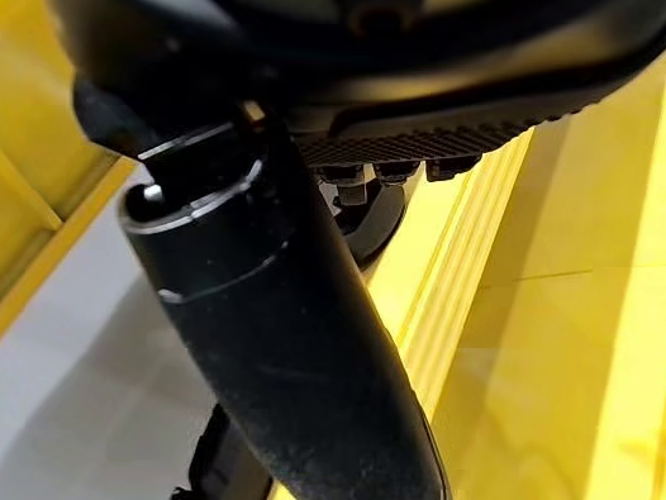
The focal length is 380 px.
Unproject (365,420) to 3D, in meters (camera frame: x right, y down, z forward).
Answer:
(0.005, 0.029, 0.064)

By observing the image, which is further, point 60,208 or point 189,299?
point 60,208

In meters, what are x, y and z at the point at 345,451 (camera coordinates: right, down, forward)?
(0.002, 0.035, 0.066)

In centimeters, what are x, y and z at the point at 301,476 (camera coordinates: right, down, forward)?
(-0.6, 4.0, 6.8)

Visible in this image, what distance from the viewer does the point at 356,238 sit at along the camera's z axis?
17.50 inches

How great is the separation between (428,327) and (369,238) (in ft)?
0.499

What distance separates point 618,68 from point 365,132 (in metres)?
0.038

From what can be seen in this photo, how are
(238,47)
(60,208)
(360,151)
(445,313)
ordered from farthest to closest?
(60,208) > (445,313) > (360,151) > (238,47)

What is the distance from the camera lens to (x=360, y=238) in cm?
44.5

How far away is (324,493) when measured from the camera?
70 millimetres

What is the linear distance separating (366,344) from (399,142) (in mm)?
36

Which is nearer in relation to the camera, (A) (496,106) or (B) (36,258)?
(A) (496,106)

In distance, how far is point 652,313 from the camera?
20.21 inches

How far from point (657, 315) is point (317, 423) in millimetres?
629

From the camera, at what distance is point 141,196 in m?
0.062

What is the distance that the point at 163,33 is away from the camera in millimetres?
50

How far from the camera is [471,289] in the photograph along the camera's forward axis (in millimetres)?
350

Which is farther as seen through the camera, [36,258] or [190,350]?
[36,258]

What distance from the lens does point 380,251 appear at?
1.506 feet

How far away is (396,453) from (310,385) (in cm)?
2.3

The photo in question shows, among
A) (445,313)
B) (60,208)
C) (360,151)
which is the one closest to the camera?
(360,151)

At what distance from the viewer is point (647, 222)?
0.595 meters

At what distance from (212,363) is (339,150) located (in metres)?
0.043
